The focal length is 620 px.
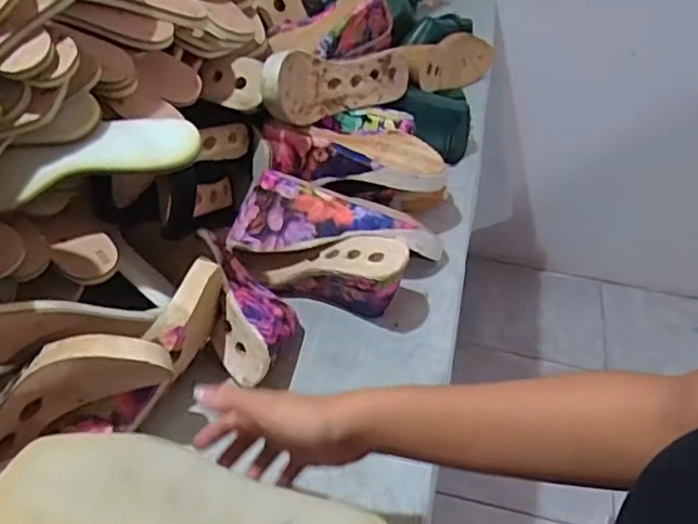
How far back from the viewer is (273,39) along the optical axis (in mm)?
791

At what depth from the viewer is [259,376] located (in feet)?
1.957

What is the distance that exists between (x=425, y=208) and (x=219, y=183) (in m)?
0.261

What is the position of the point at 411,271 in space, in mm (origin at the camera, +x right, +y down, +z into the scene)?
(74, 11, 739)

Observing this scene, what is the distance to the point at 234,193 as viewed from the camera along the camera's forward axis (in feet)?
2.515

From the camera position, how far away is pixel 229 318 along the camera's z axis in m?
0.617

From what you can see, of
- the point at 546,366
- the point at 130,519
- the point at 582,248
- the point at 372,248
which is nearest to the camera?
the point at 130,519

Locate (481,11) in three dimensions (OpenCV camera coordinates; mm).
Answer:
(286, -541, 1339)

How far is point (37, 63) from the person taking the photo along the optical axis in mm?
484

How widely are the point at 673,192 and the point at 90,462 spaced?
168.7 cm

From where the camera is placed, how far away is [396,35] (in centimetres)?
100.3

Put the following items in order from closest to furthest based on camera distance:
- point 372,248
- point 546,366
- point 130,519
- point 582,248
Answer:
1. point 130,519
2. point 372,248
3. point 546,366
4. point 582,248

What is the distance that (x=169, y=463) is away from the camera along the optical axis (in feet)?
1.300

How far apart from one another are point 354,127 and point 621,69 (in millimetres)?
868

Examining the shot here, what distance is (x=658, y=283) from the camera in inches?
69.73

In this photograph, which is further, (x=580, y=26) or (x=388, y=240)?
(x=580, y=26)

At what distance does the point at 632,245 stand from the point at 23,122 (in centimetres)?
161.6

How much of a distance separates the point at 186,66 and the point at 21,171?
0.744 ft

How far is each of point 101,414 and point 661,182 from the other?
1563 millimetres

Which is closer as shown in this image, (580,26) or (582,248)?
(580,26)

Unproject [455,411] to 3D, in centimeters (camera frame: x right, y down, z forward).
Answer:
(6.9, 9.7, 40.2)

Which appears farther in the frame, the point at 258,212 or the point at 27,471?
the point at 258,212

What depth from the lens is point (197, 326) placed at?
581mm
